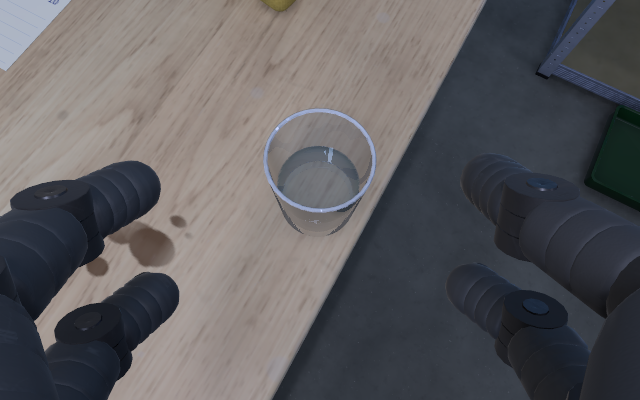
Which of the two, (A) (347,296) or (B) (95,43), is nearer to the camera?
(B) (95,43)

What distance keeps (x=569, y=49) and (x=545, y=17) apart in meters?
0.271

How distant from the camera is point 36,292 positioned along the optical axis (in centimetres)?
8.1

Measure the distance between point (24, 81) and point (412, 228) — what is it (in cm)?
101.5

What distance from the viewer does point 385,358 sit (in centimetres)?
111.2

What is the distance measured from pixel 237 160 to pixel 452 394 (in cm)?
99.3

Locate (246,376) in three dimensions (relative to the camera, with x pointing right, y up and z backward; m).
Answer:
(-0.045, -0.107, -0.274)

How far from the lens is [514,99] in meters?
1.354

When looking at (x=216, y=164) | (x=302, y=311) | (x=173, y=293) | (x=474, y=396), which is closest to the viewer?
(x=173, y=293)

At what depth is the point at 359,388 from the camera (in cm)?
108.9

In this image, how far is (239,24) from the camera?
0.355 m

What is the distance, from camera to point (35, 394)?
5.4 cm

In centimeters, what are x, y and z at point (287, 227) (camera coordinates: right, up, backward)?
(-2.2, -1.9, -30.4)

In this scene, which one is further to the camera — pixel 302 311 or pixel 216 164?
pixel 216 164

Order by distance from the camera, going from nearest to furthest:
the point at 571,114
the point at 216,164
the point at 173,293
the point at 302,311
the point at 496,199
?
the point at 496,199
the point at 173,293
the point at 302,311
the point at 216,164
the point at 571,114

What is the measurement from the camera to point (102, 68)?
34.0cm

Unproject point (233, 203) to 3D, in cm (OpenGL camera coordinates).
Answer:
(-5.9, -0.2, -30.8)

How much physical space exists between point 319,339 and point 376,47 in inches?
35.52

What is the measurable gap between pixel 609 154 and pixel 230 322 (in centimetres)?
136.8

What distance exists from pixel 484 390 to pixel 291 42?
1035 mm

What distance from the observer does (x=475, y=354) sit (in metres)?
1.120

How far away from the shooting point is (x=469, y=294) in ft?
0.438

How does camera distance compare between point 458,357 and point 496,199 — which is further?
point 458,357
